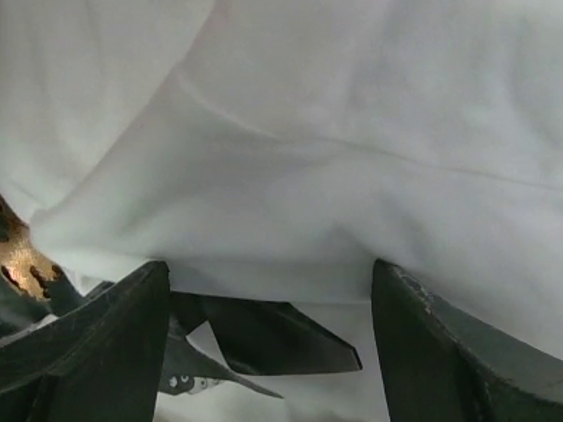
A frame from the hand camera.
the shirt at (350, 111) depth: 12.2 cm.
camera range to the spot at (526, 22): 11.1 cm.
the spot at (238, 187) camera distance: 13.2 cm.
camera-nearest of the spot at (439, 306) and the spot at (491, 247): The spot at (439, 306).
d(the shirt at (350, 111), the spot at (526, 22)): 3.9 cm.
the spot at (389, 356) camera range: 12.8 cm.
